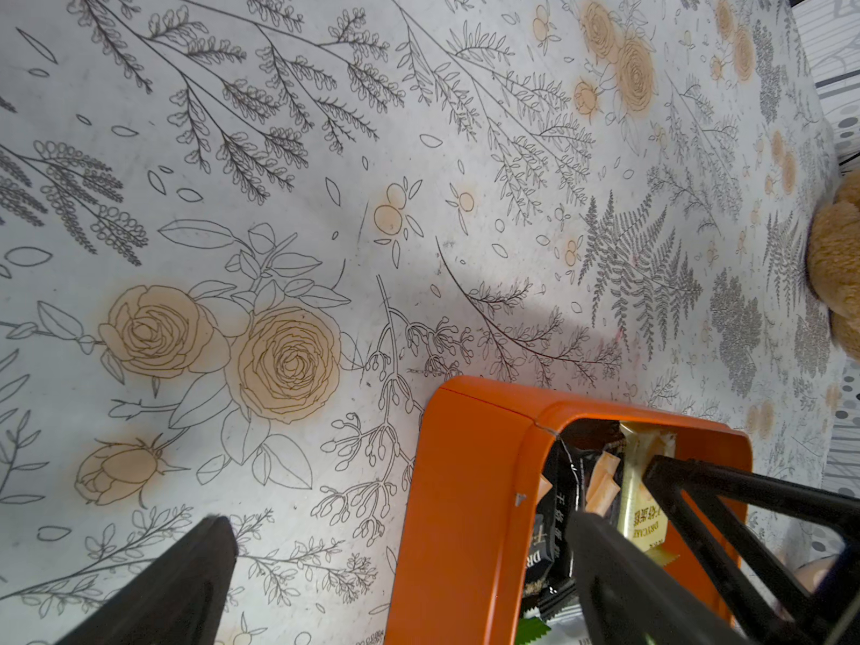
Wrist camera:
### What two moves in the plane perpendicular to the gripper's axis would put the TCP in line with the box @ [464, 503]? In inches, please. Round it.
Right by 1 inch / down by 1 inch.

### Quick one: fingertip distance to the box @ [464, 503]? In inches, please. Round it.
2 inches.

